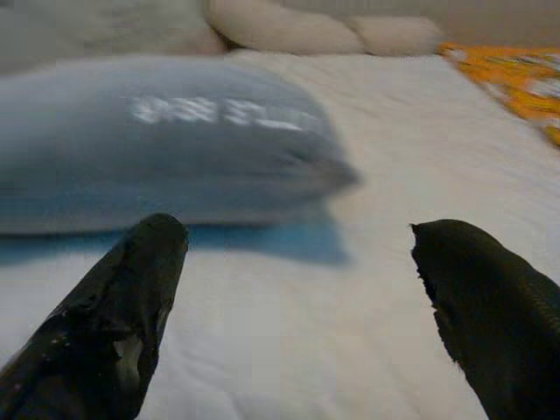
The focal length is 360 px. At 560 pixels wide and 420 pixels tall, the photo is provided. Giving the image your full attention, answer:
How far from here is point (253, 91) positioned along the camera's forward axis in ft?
1.026

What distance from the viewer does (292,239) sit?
1.171 feet

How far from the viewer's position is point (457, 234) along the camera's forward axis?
0.083 meters

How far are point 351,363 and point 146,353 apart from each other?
0.770 ft

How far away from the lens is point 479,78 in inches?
32.41

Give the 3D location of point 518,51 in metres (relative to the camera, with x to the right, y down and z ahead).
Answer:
(0.667, -0.432, 0.984)

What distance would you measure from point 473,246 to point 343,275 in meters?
0.254

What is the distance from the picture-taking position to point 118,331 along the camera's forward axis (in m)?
0.063

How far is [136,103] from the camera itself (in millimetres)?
291

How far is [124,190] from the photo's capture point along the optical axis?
29.7cm

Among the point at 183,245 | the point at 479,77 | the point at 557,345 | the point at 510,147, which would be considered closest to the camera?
the point at 557,345

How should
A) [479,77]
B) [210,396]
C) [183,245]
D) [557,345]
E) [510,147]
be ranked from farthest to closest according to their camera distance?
[479,77], [510,147], [210,396], [183,245], [557,345]

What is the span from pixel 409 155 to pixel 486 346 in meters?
0.498

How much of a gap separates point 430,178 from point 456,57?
2.153ft

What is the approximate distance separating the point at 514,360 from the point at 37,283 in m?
0.363

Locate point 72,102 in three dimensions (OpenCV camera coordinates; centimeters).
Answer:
(-17.2, -8.6, 29.2)

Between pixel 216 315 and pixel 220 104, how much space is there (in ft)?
0.573

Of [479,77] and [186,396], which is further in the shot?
[479,77]

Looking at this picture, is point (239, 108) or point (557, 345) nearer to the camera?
point (557, 345)

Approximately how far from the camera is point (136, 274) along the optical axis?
0.072 meters

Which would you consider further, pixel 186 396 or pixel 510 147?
pixel 510 147

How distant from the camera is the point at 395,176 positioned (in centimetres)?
48.1

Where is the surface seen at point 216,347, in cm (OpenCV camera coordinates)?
(-4.8, 10.9, 27.2)
